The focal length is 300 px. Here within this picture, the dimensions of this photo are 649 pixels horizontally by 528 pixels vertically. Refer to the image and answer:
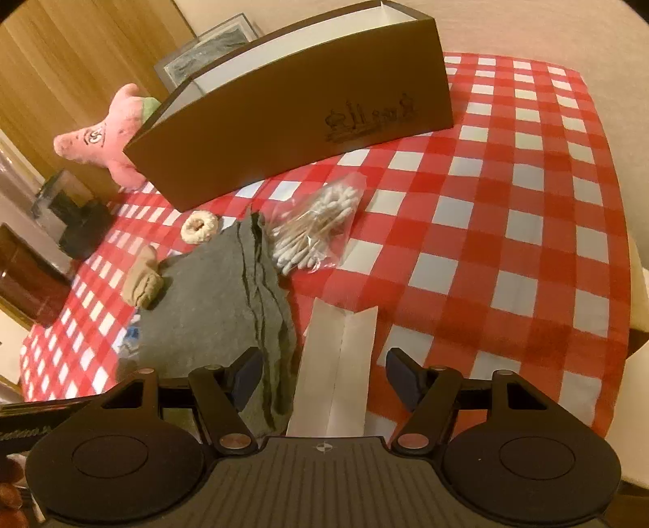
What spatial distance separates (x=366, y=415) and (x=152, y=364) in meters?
0.171

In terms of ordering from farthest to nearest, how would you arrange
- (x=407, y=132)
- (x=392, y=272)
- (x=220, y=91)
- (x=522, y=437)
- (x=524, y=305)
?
1. (x=407, y=132)
2. (x=220, y=91)
3. (x=392, y=272)
4. (x=524, y=305)
5. (x=522, y=437)

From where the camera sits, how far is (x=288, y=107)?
242 millimetres

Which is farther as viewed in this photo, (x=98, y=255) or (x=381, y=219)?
(x=98, y=255)

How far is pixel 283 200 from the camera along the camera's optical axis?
0.284m

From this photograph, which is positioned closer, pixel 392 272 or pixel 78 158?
pixel 392 272

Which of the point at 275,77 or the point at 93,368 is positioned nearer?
the point at 275,77

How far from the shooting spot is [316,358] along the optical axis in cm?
18.8

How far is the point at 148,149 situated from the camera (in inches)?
10.41

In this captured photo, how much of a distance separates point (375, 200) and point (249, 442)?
218 mm

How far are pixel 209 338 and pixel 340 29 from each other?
1.498 feet

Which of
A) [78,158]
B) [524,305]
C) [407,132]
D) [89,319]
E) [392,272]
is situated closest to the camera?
[524,305]

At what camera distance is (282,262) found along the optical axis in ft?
0.735

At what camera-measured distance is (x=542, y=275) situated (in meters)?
0.155

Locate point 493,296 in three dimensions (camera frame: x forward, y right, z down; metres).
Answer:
(0.164, 0.104, 0.009)

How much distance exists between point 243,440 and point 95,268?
0.500 metres

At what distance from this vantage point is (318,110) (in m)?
0.247

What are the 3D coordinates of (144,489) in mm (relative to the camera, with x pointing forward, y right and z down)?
(37, -32, 37)

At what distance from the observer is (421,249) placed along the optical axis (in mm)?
201

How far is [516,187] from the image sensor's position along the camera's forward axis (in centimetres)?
19.4

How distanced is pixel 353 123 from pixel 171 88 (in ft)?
1.565

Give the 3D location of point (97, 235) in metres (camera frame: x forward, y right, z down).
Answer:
(0.427, -0.406, -0.082)

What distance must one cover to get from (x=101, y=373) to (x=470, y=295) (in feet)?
1.189
